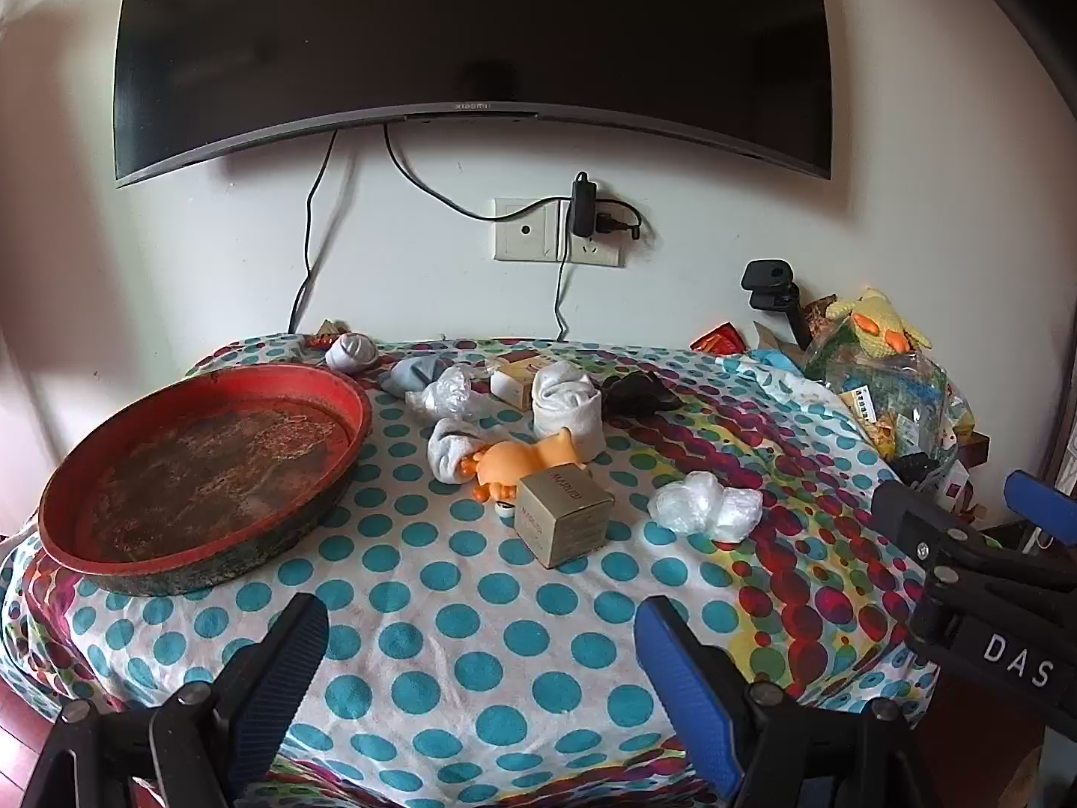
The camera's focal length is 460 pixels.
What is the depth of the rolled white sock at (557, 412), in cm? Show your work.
Actual span ≈ 5.5 cm
Endpoints: (533, 414), (600, 410)
Span in the image = √((600 − 533)² + (414 − 410)²) = 67 px
Distance = focal length × actual span ÷ span in the image = 460 × 5.5 ÷ 67 = 37.8 cm
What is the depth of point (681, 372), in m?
0.56
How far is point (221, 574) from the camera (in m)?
0.26
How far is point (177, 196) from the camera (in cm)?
48.7
